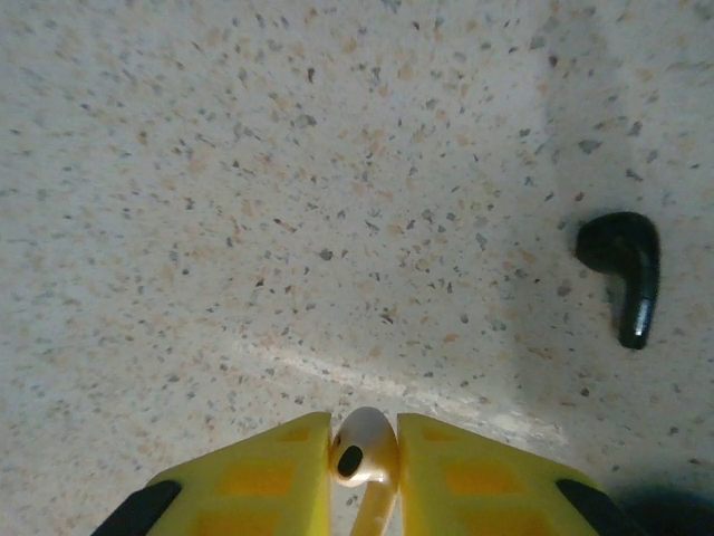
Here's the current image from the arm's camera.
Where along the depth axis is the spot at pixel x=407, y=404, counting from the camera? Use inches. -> 4.9
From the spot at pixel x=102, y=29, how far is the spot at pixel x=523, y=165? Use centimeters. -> 12.9
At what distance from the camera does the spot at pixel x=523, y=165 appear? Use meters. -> 0.105
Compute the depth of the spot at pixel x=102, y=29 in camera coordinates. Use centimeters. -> 13.0
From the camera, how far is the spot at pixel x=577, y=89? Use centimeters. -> 10.0
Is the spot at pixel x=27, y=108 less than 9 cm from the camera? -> No.
